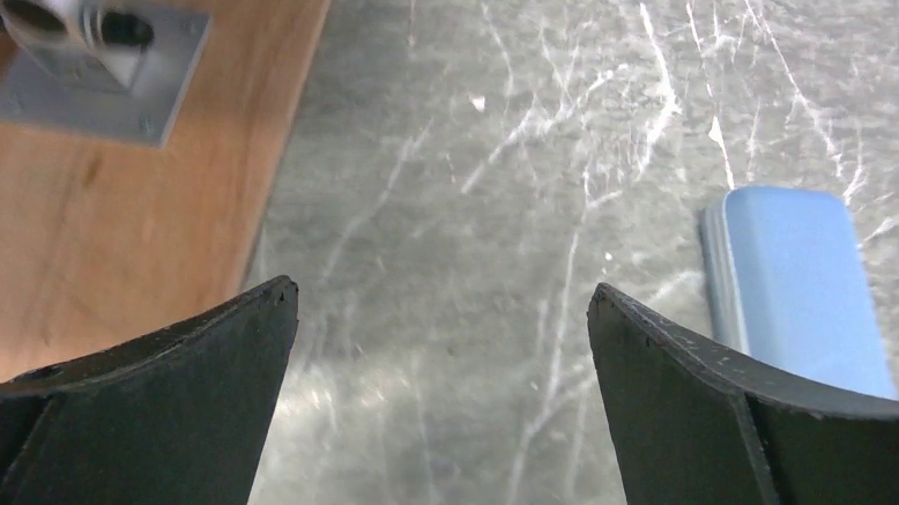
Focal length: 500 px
Report the distance the grey bracket located at x=95, y=88 lies ahead of the fingertips along the gripper's heading. Report lengths in centimetres.
~16.8 cm

Estimate how far the grey bracket located at x=95, y=88 sits to the left or right of the gripper tips. Report lengths in centimetres.
left by 21.4 cm

